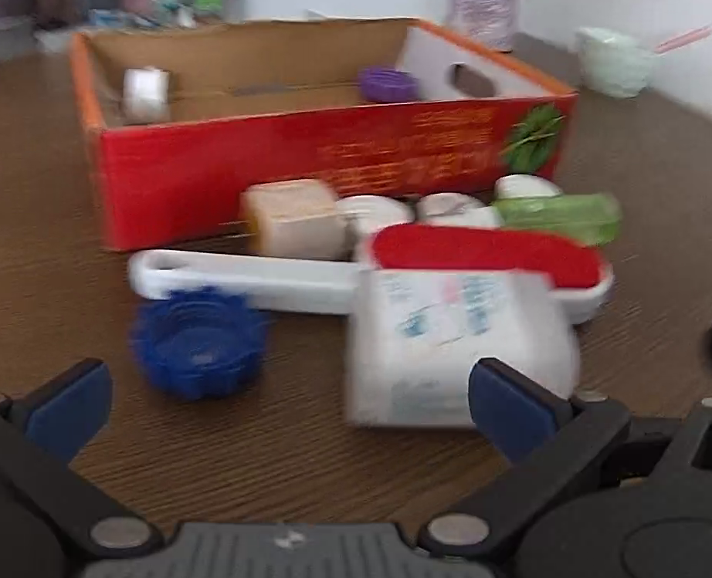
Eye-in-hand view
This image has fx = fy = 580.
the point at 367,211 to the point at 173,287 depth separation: 7.1 cm
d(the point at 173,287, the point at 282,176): 9.2 cm
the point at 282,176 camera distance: 30.0 cm
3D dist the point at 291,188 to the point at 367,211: 4.6 cm
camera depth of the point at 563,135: 38.9 cm
